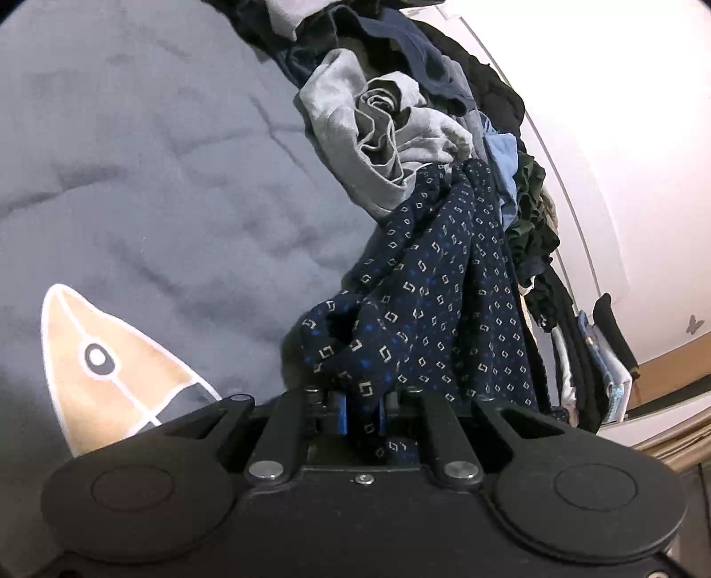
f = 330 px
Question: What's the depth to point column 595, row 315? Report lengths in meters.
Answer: 1.003 meters.

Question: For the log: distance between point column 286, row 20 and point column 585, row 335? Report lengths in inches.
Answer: 46.4 inches.

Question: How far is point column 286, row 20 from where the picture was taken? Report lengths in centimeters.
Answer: 16.2 centimeters.

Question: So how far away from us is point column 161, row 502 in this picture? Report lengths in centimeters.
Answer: 4.4 centimeters.

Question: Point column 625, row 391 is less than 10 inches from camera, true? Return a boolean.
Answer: False

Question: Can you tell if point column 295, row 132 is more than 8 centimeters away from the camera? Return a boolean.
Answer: True

